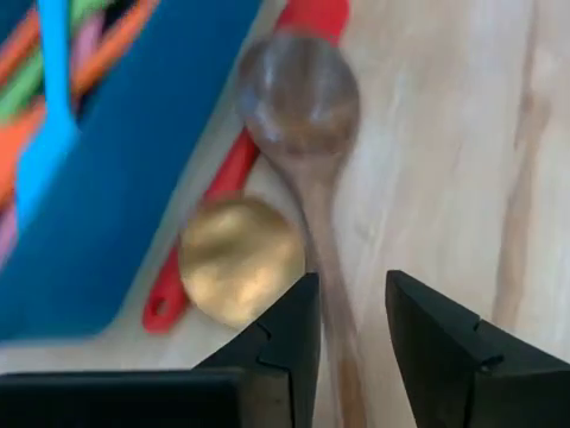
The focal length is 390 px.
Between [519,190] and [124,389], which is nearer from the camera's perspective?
[124,389]

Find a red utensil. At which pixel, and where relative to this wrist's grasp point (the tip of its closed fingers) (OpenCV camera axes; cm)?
(163,312), offset (-6.7, 1.9, 4.9)

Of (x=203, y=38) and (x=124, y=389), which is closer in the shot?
(x=124, y=389)

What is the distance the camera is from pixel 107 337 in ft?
0.535

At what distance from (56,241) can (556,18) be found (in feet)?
0.824

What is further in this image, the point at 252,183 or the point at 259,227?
the point at 252,183

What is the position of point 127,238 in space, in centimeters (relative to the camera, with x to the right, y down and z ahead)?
(-6.4, 1.0, 16.2)

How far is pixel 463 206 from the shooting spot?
0.159m

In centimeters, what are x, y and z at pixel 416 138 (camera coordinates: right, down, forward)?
(6.2, -3.5, 17.6)

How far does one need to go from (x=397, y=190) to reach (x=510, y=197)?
0.048m

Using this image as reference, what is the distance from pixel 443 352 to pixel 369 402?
0.266 ft

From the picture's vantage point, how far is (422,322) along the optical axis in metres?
0.076

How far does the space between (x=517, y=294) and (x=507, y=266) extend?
0.011 m

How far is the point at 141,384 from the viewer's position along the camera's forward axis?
36mm

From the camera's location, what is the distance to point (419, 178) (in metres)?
0.168

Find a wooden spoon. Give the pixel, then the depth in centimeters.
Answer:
(301,107), 16.8 centimeters

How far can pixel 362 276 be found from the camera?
0.507ft

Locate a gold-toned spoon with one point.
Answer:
[241,257]

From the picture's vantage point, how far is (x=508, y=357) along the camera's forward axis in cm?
5.7

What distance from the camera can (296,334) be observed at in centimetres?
6.9
